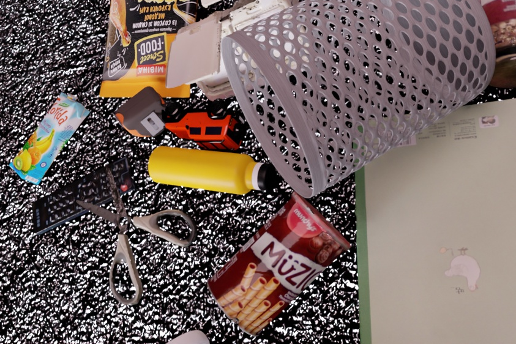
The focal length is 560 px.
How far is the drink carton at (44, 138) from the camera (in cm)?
76.4
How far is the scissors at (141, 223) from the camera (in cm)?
64.3
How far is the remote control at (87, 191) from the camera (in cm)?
70.6
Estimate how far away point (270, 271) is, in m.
0.49
